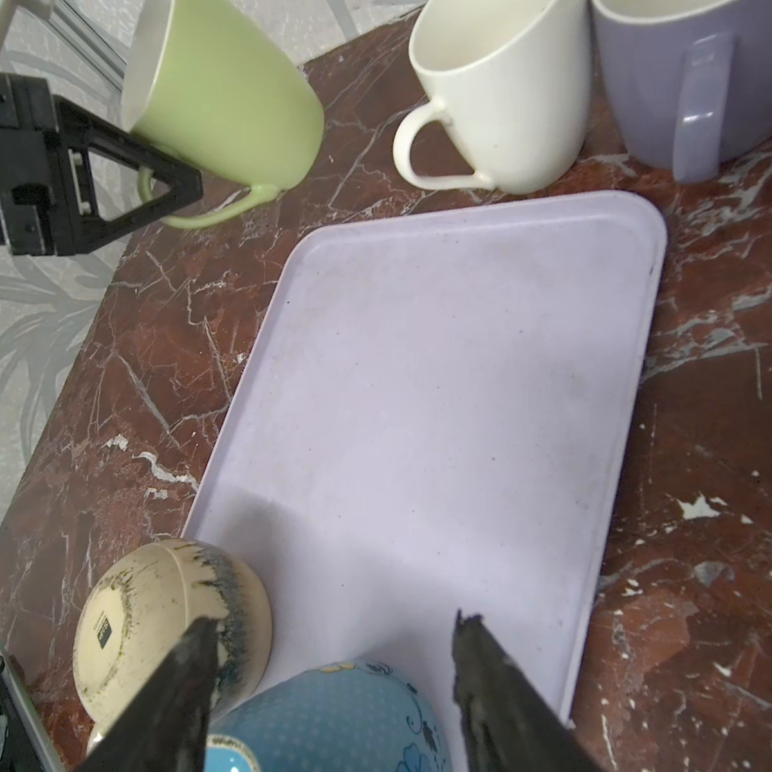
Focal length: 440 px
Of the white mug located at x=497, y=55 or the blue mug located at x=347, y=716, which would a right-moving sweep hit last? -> the white mug
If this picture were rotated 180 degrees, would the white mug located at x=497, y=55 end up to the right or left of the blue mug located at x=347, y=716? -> left
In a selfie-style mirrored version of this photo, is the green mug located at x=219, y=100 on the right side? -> yes
